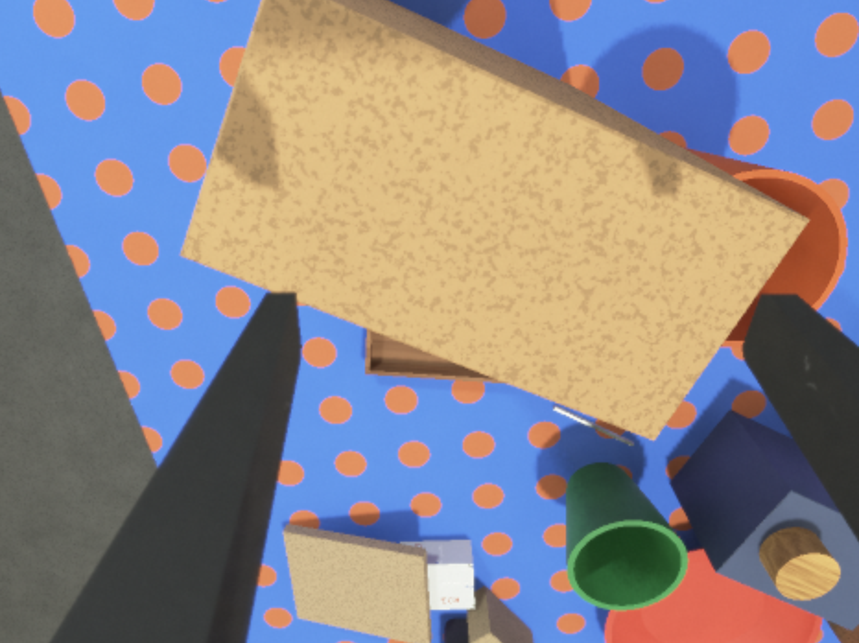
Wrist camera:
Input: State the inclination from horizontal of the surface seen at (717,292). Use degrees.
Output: 0
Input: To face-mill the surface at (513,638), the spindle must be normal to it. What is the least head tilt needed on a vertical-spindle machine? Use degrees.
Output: 89
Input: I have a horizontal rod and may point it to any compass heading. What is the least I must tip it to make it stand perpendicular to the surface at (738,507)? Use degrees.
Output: 0
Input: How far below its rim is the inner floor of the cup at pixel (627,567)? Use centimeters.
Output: 6
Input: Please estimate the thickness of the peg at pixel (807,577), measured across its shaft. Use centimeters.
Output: 3
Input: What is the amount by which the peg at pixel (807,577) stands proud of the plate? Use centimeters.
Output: 2
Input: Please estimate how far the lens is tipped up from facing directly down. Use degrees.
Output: 27
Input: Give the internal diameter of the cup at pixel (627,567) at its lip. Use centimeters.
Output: 6
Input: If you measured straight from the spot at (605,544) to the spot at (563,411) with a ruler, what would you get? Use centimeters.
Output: 9
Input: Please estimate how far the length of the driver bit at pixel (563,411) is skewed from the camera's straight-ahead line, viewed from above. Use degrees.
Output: 60
